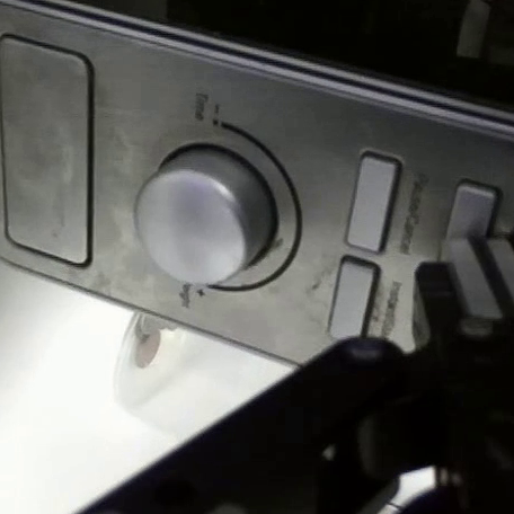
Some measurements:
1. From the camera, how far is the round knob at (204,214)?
Roughly 0.19 m.
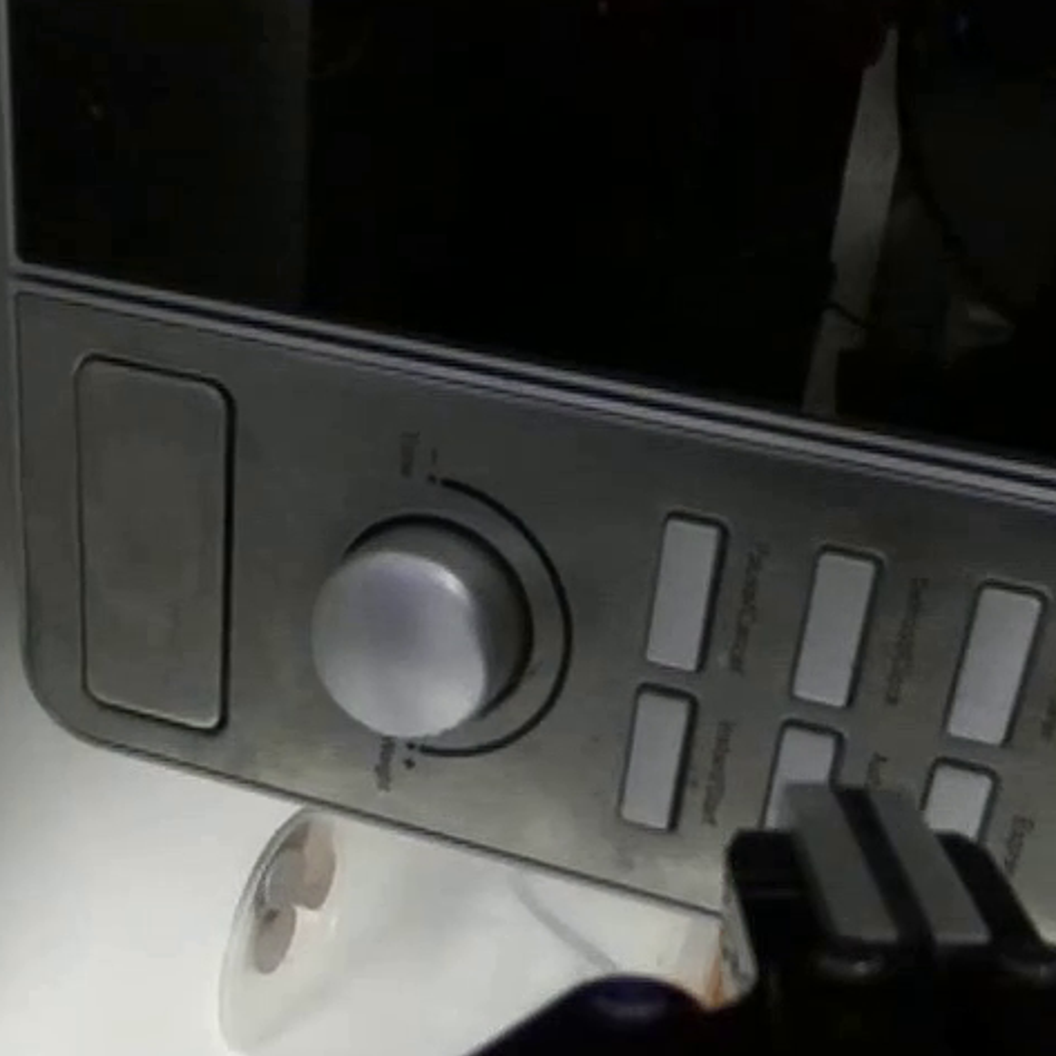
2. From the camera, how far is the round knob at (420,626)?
Roughly 0.24 m.
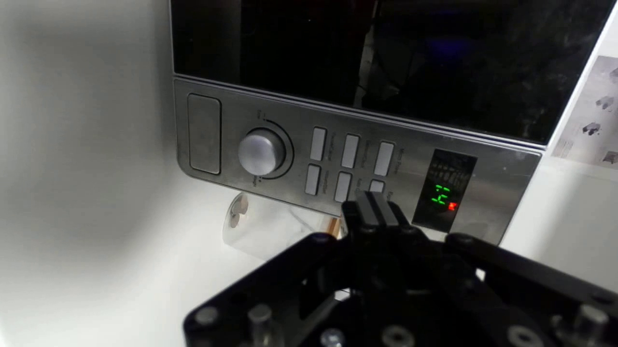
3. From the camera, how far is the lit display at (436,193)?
Roughly 0.22 m.
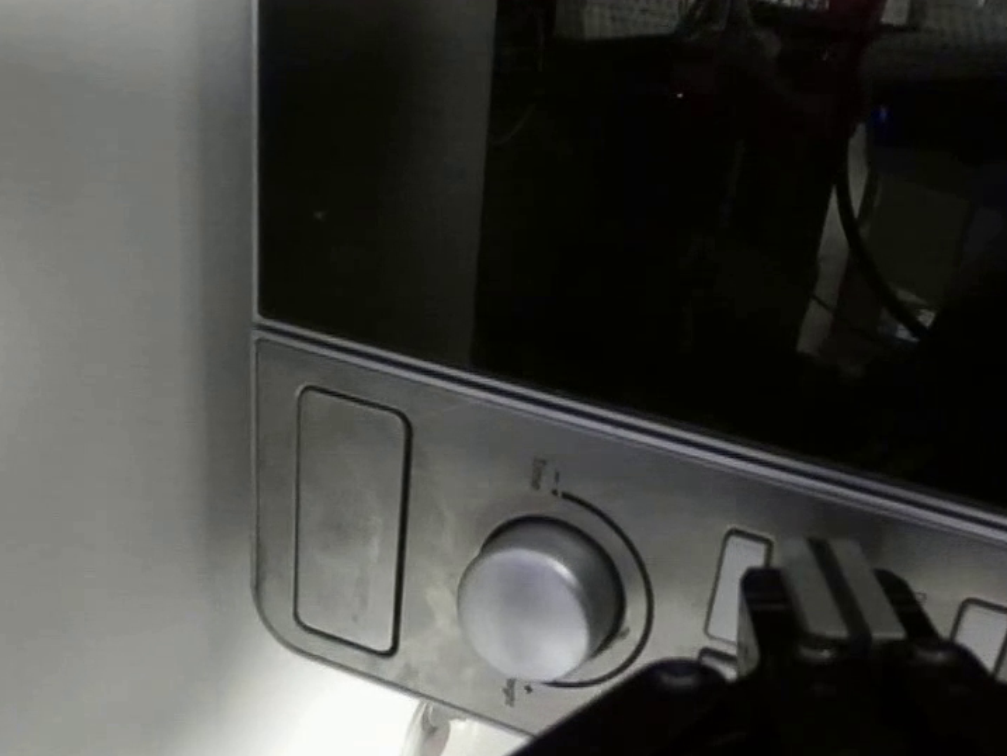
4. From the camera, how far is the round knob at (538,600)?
Roughly 0.20 m.
